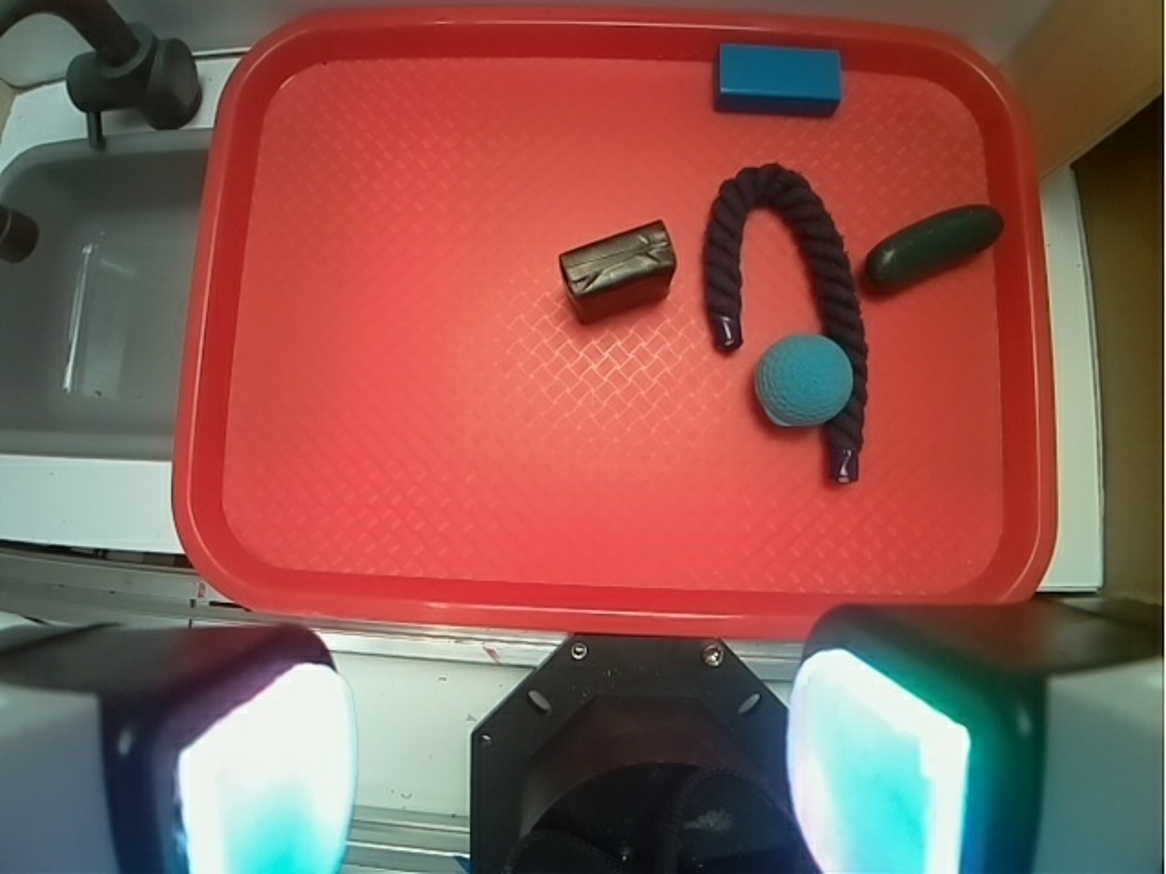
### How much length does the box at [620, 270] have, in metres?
0.049 metres

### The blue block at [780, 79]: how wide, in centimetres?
3.3 centimetres

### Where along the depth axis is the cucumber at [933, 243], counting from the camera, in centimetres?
27.1 centimetres

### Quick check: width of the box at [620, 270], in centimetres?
3.4 centimetres

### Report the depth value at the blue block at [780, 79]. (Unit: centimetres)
28.9 centimetres

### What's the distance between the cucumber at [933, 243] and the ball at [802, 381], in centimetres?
10.1 centimetres

